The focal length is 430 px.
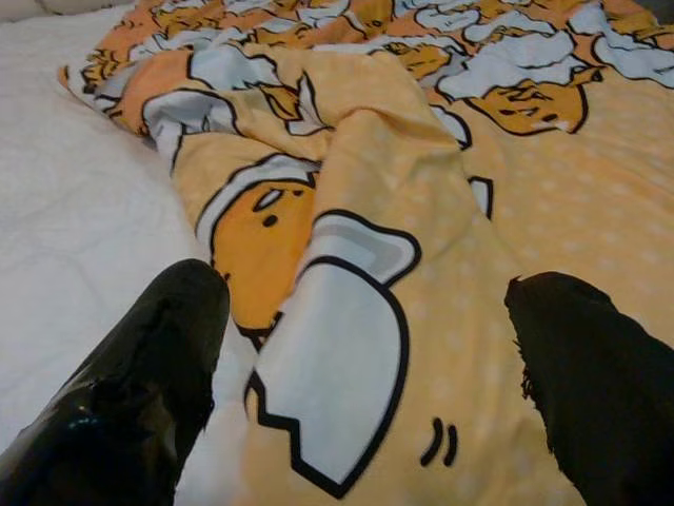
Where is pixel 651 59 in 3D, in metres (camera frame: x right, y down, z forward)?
(0.365, -0.219, 0.493)

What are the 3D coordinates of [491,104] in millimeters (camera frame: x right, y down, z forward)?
(164, -152, 449)

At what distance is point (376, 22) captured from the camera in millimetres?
706

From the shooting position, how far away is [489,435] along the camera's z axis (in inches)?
8.21

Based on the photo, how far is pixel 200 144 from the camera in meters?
0.393

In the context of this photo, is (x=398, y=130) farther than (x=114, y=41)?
No

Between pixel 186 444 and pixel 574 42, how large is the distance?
0.649m

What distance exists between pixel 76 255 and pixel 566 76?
53.7 centimetres

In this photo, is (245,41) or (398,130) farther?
(245,41)

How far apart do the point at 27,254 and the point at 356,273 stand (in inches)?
12.34

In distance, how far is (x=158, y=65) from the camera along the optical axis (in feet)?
1.552

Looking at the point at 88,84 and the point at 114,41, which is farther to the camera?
the point at 114,41

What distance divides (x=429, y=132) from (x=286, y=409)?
0.779 ft

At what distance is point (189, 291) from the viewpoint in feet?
0.279

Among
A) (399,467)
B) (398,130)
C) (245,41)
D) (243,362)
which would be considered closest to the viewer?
(399,467)

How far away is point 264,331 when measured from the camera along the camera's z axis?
26.4 cm

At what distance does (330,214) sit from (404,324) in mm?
86

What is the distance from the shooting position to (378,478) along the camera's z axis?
0.197 m

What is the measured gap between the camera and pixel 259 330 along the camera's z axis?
0.266 meters

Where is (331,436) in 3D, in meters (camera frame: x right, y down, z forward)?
(-0.002, 0.089, 0.204)

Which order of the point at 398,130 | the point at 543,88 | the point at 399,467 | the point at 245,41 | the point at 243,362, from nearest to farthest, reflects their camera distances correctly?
the point at 399,467 < the point at 243,362 < the point at 398,130 < the point at 543,88 < the point at 245,41

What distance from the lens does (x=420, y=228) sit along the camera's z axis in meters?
0.285

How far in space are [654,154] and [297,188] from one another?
29.9cm
